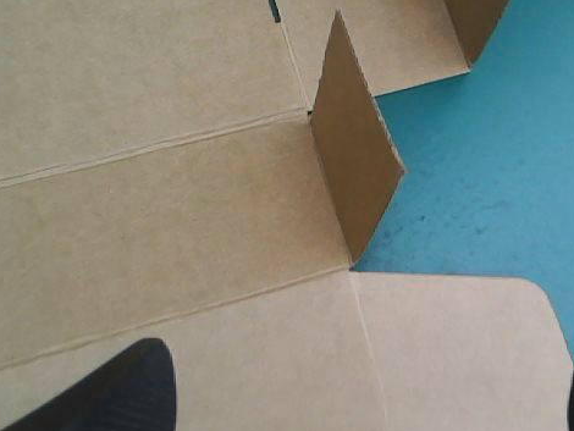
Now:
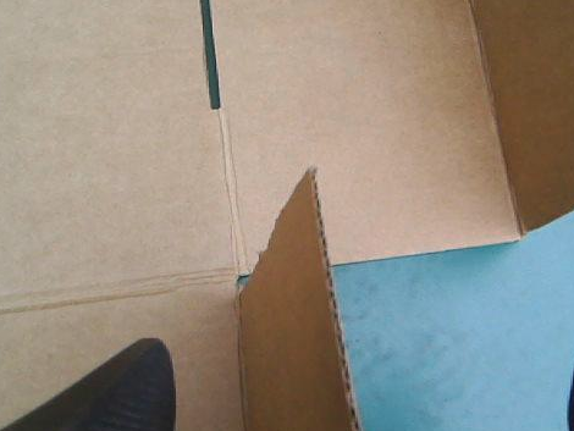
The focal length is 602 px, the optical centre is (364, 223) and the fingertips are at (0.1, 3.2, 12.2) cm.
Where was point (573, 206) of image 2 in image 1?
[488, 35]
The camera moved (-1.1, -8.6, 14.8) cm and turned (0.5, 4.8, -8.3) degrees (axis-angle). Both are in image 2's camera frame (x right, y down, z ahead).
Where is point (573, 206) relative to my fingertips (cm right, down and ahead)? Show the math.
In image 1: (488, 35)
Lens distortion: small
Without the rotation = (488, 35) rotated by (-0.5, -4.8, 8.3) degrees = (461, 59)
Disparity in y = 59 - 206 = -147 px
Pixels from centre = 59 - 223 = -164 px
Depth = (focal length * move down - pixels from centre * move ahead) / disparity = (602 * (-8.6) - (-164) * 14.8) / (-147) = (-5177.2 - (-2427.2)) / (-147) = -2750 / (-147) = 18.7 cm
Right of the camera = (x - centre x) * depth / focal length = (573 - 364) * 18.7 / 602 = 6.5 cm
Down from the camera = (y - centre y) * depth / focal length = (206 - 223) * 18.7 / 602 = -0.5 cm
From the fingertips = (right, down, depth) - fingertips = (6.5, -0.5, 18.7) - (0.1, 3.2, 12.2) = (6.4, -3.7, 6.5) cm
Between the fingers? no
